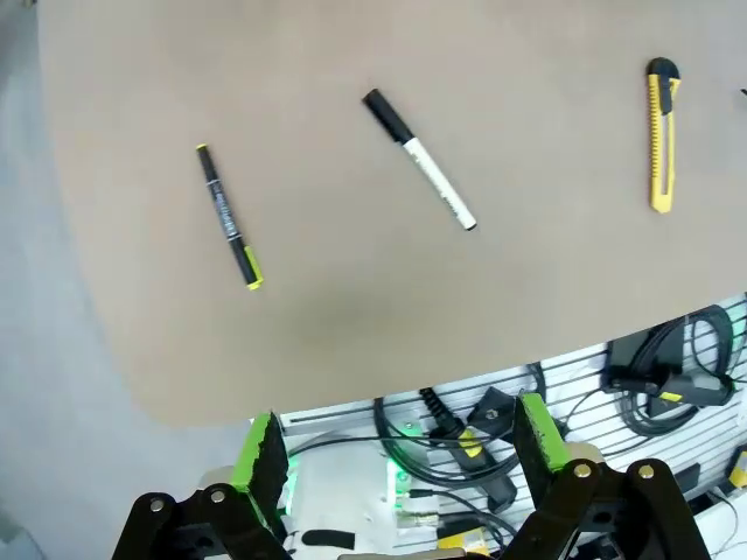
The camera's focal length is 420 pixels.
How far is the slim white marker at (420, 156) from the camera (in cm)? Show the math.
Physical size ≈ 13.8 cm
Edge pixels: (369, 93), (476, 226)
Size in pixels = √((476 - 369)² + (226 - 93)²) = 171 px
Distance from the camera = focal length × physical size / size in pixels = 420 × 13.8 / 171 = 33.9 cm
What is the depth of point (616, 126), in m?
0.309
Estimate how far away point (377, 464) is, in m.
0.535
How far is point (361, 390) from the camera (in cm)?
38.8
